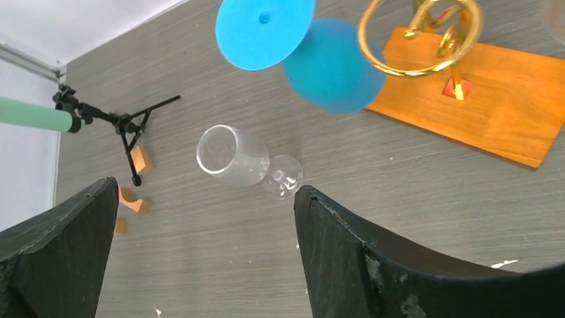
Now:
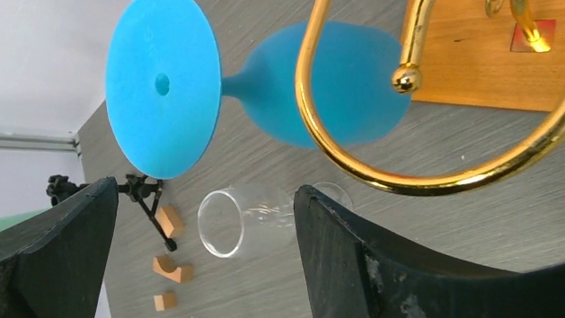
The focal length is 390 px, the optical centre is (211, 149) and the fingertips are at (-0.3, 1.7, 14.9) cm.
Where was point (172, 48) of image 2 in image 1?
out of view
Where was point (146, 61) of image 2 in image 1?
[258, 2]
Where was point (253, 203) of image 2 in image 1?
[245, 147]
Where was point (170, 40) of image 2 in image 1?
out of view
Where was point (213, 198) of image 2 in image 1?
[216, 129]
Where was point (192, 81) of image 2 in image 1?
[288, 21]
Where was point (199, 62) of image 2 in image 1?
[298, 11]
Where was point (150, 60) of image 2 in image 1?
[261, 2]
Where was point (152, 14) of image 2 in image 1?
out of view
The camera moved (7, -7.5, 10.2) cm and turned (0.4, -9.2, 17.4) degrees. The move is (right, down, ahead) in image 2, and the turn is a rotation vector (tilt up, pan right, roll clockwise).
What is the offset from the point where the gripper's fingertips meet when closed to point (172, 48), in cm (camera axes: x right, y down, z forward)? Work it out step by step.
Same point in image 1: out of view, so can't triangulate
Estimated depth: about 14.8 cm
Right of the camera = (x - centre x) * depth / focal length = (172 - 211) * 14.8 / 390 = -1.5 cm
Down from the camera = (y - centre y) * depth / focal length = (48 - 149) * 14.8 / 390 = -3.8 cm
Offset = (right, down, depth) - fingertips = (-1.5, -3.8, 14.8) - (-0.3, 1.7, 14.9) = (-1.2, -5.5, -0.1) cm
Between the fingers? no
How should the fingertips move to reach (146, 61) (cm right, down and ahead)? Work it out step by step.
Same point in image 1: (258, 2)
Lens distortion: small
With the camera's turn undone = (258, 2) rotated by (-0.4, 9.2, -17.4) degrees = (275, -15)
Disparity in x = 275 - 146 = 129 px
Pixels from centre = 275 - 211 = 64 px
Depth = (focal length * move right - pixels from centre * move ahead) / disparity = (390 * 7 - 64 * 10.2) / 129 = (2730 - 652.8) / 129 = 2077.2 / 129 = 16.1 cm
Right of the camera = (x - centre x) * depth / focal length = (146 - 211) * 16.1 / 390 = -2.7 cm
Down from the camera = (y - centre y) * depth / focal length = (61 - 149) * 16.1 / 390 = -3.6 cm
Offset = (right, down, depth) - fingertips = (-2.7, -3.6, 16.1) - (-0.3, 1.7, 14.9) = (-2.4, -5.3, 1.2) cm
Between the fingers? no
